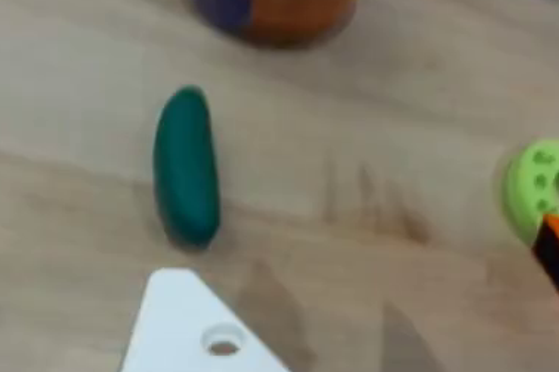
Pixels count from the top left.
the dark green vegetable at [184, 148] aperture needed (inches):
1.2
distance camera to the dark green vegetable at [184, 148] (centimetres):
27.9
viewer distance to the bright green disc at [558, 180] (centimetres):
39.1
